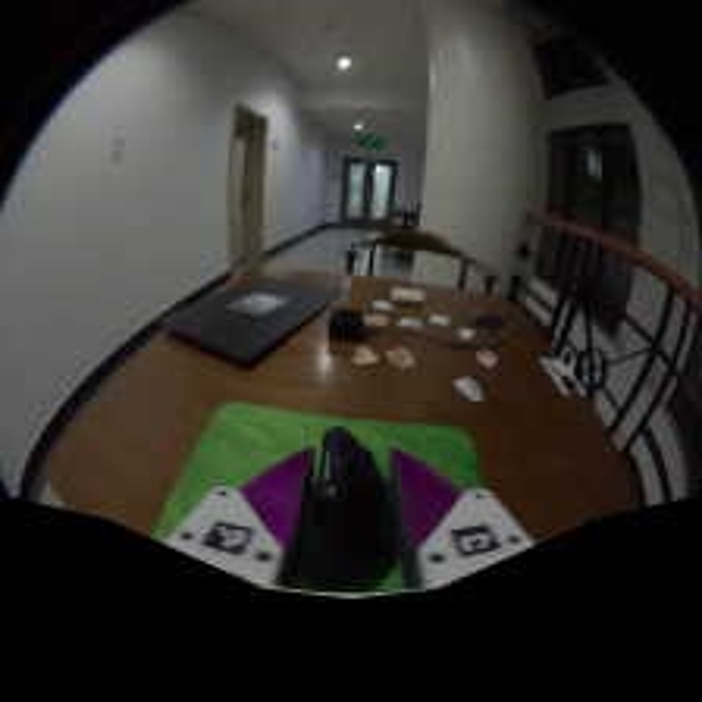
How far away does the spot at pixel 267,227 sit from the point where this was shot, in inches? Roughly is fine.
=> around 135 in
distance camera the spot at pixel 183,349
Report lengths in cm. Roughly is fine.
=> around 35 cm
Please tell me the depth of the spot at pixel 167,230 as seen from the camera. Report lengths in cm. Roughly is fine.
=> around 157 cm
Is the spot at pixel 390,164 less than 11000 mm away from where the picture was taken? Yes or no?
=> yes
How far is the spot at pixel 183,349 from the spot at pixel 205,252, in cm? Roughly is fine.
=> around 230 cm
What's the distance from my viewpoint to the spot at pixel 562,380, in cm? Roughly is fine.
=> around 34 cm
